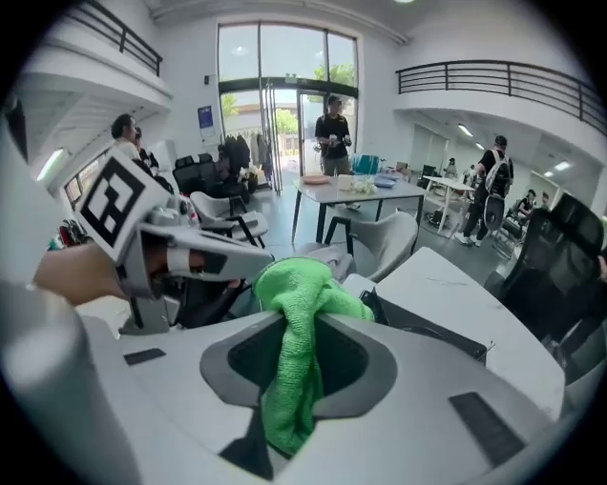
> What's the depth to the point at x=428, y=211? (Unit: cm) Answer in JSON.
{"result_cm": 223.3}
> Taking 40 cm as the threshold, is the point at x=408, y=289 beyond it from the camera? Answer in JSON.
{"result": false}
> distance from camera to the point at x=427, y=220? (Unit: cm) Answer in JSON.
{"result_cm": 204.5}
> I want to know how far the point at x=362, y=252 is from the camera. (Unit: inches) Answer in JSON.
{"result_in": 61.9}
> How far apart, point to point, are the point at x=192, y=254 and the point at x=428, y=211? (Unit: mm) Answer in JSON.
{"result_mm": 3330}
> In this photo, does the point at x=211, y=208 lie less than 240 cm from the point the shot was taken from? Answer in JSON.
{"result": true}
